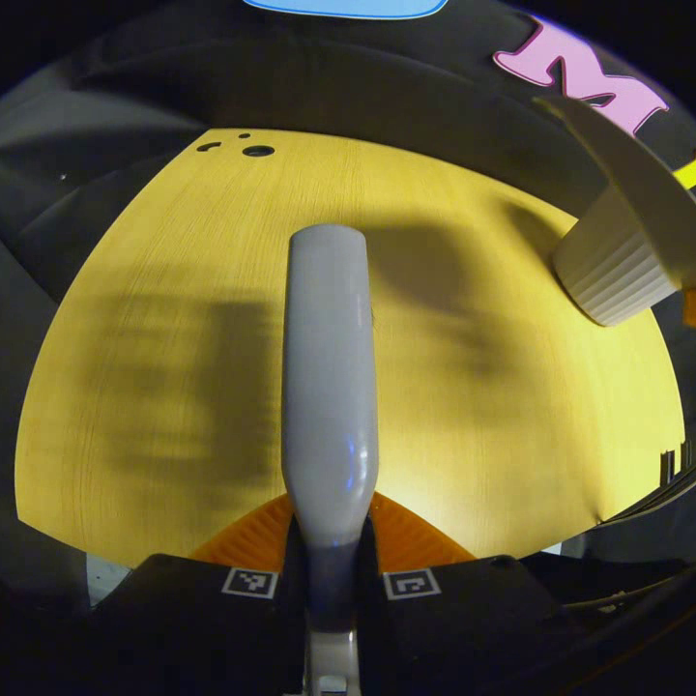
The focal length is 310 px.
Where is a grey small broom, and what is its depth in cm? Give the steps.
Location: (330, 367)
Edges: (282, 460), (378, 460)
Size in pixels = 378 - 282 = 96 px
Actual size ≈ 3.4 cm
Distance = focal length · actual size / size in pixels = 310 · 3.4 / 96 = 11.0 cm
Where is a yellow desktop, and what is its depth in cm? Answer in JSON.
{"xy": [170, 290], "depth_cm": 26.5}
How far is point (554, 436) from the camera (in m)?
0.266
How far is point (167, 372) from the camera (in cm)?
23.1
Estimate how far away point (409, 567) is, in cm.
7.4
